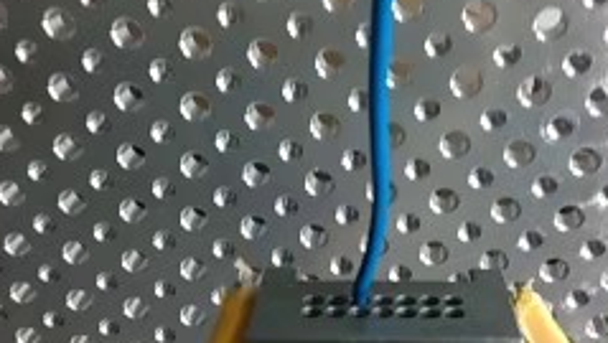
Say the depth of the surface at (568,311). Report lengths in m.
Roughly 0.252 m.
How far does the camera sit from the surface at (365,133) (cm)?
Close to 23.4 cm.
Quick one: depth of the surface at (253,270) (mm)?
The surface at (253,270) sits about 263 mm away.
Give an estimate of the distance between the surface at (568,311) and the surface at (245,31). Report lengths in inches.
I get 5.5 in.
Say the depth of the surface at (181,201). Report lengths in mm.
Maybe 255 mm.
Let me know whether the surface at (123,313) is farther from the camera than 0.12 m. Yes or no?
yes
